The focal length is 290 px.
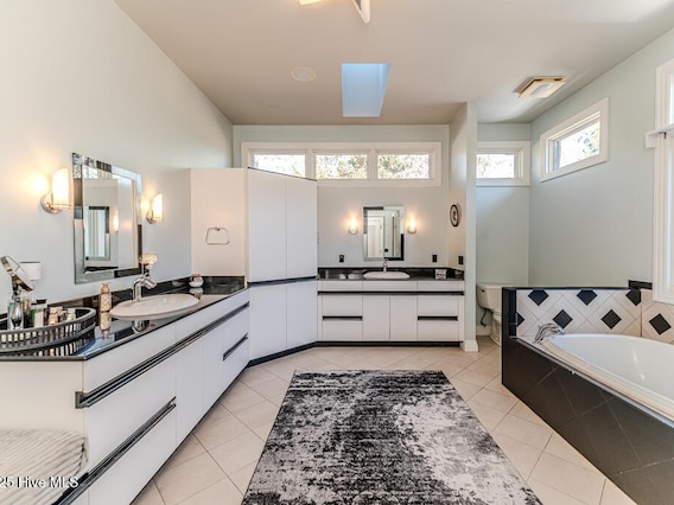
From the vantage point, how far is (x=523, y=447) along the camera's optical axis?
186cm

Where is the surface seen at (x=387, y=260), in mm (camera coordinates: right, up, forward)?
(749, -112, 4299)

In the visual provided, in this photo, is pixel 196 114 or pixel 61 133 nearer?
pixel 61 133

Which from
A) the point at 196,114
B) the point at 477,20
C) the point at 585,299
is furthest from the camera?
the point at 196,114

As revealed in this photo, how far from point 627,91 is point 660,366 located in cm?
241

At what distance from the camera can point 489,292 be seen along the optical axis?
381 centimetres

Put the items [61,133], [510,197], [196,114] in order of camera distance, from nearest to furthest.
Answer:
[61,133] → [196,114] → [510,197]

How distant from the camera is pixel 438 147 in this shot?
4208 mm

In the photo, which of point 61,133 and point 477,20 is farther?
point 477,20

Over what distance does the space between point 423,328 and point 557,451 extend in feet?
6.39

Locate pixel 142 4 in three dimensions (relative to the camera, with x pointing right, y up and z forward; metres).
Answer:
(-1.35, 1.73, 2.11)

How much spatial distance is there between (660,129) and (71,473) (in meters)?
4.15

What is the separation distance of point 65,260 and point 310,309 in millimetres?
2396

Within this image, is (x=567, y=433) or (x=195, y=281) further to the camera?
(x=195, y=281)

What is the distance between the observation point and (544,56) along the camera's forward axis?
2607 mm

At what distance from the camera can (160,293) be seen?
8.56 ft

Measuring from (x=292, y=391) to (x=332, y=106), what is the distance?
3.23 m

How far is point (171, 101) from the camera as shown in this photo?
278cm

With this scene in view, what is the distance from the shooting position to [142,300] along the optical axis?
6.75ft

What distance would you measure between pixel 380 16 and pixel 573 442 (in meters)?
3.22

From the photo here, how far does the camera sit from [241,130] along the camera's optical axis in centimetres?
432

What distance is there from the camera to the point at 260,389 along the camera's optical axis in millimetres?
2720

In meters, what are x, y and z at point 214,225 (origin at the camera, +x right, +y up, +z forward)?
(-1.31, 0.29, 3.22)
